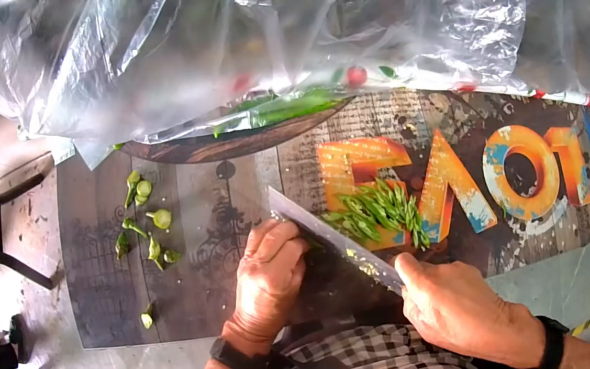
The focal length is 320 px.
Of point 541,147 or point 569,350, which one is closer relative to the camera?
point 569,350

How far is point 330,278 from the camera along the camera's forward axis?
359mm

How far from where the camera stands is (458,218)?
1.225ft

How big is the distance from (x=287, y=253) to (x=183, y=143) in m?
0.201

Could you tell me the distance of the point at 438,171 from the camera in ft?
1.253

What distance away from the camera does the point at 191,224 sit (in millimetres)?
376

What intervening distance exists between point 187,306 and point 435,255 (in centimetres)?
31.4

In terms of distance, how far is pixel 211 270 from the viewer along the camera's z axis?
0.365 m

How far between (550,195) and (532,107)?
146 mm

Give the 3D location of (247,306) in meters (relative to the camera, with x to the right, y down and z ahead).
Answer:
(-0.051, 0.122, 0.308)

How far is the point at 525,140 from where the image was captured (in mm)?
391

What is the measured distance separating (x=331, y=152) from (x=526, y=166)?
292mm

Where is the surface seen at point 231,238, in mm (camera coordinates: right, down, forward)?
(-75, 61, 371)

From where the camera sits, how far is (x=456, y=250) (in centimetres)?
36.4

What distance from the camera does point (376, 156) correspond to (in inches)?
15.20

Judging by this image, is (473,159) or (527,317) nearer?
(527,317)

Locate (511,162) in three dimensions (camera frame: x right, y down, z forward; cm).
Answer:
(30.7, -4.2, 38.6)

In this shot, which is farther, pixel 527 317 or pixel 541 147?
pixel 541 147

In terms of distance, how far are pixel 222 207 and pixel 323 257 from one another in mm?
133

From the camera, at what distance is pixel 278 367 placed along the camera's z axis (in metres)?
0.350

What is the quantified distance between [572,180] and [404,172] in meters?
0.314
